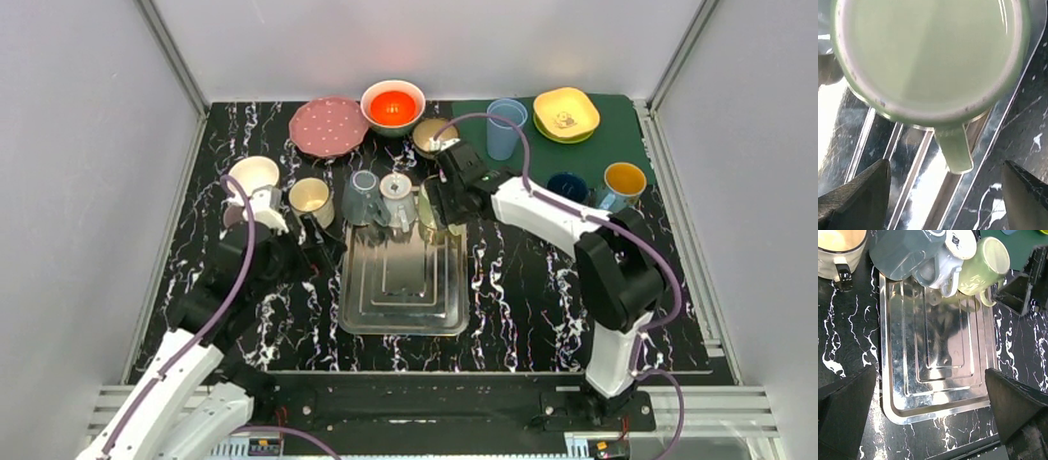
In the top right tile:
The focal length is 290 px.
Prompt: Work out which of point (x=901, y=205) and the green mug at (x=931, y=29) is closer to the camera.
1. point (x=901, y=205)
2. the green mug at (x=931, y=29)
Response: 2

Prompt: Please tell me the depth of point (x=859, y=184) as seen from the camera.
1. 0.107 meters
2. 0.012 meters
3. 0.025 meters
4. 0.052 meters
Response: 1

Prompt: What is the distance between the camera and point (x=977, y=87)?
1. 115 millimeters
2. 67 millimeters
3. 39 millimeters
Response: 1

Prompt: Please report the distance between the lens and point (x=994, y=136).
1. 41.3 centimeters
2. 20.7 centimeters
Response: 2

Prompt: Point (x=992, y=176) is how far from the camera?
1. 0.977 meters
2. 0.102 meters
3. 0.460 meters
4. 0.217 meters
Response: 4

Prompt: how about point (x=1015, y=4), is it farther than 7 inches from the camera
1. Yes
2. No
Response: 2

